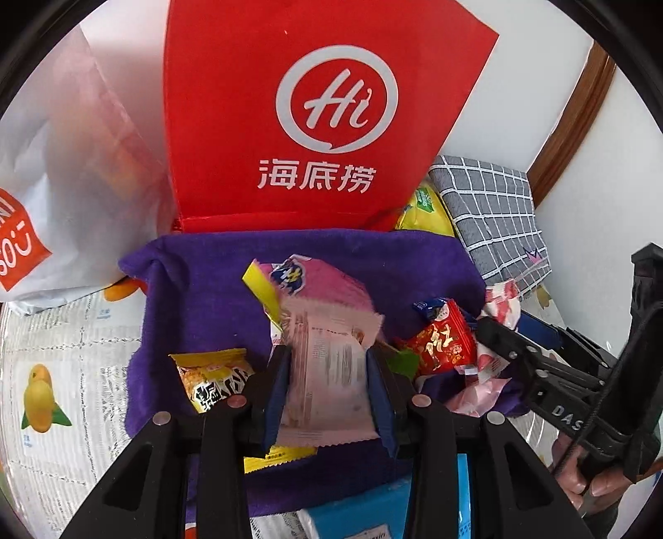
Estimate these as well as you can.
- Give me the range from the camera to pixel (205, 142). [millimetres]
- 132mm
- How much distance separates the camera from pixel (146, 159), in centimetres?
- 15.3cm
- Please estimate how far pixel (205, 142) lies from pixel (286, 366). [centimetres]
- 14.5cm
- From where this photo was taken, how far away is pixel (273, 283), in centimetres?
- 15.1cm
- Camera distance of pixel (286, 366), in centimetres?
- 10.0cm
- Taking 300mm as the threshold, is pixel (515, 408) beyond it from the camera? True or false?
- false
